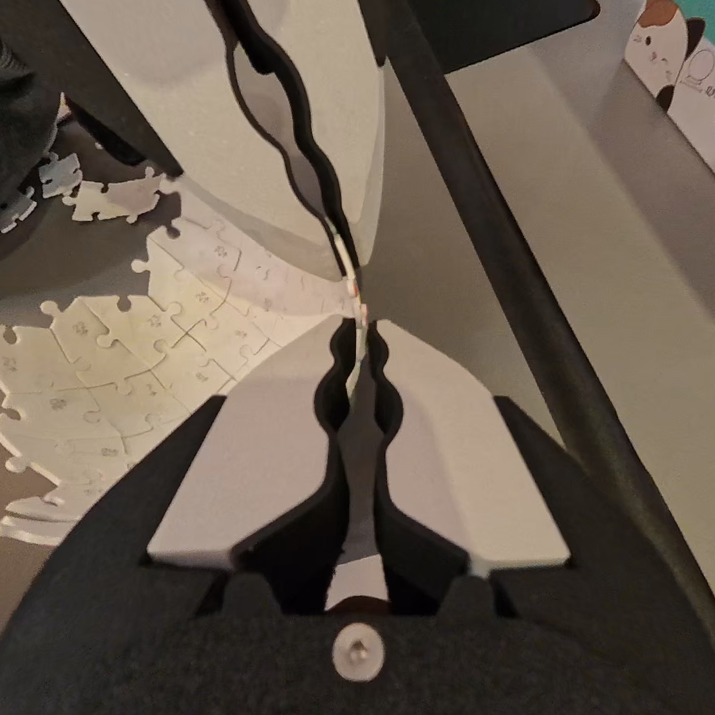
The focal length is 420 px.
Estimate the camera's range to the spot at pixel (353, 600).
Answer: 16 cm.
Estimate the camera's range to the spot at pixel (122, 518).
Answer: 7 cm.
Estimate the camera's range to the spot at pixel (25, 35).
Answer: 9 cm.
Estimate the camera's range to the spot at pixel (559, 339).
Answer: 18 cm.
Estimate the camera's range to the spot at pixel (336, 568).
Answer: 17 cm.
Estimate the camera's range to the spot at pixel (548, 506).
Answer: 7 cm.
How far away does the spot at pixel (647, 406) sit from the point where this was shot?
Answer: 16 cm.
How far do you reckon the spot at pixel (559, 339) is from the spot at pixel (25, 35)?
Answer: 19 cm.
